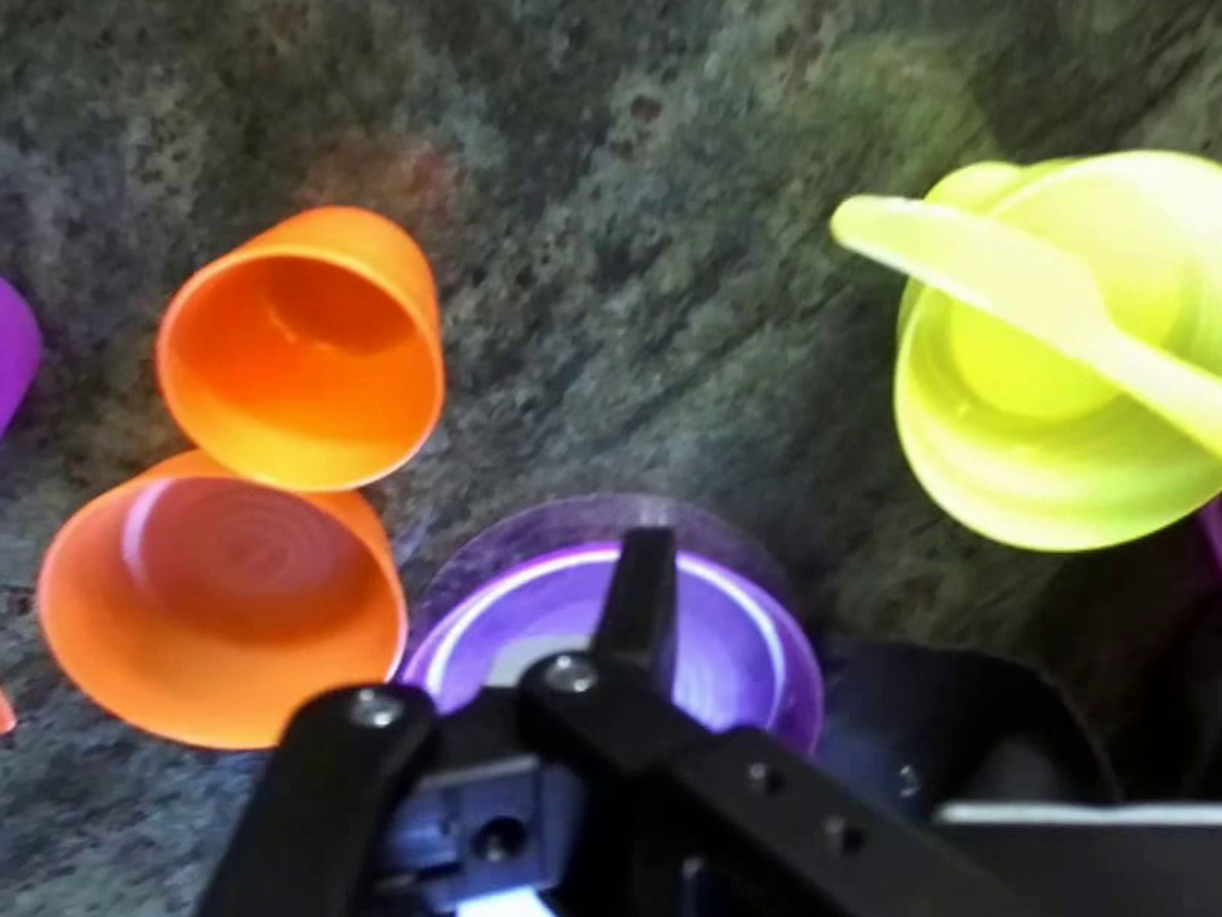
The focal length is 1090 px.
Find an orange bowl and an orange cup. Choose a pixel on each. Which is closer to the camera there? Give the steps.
Orange bowl: pixel (224, 632), depth ≈ 43.9 cm
Orange cup: pixel (316, 342), depth ≈ 38.9 cm
Compare the depths: 38.9 < 43.9
Answer: orange cup
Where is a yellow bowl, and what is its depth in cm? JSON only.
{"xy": [1082, 483], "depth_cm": 34.7}
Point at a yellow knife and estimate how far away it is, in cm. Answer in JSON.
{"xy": [1099, 328], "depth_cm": 29.1}
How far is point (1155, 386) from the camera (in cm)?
30.0
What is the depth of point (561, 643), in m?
0.475
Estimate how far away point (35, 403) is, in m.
0.389
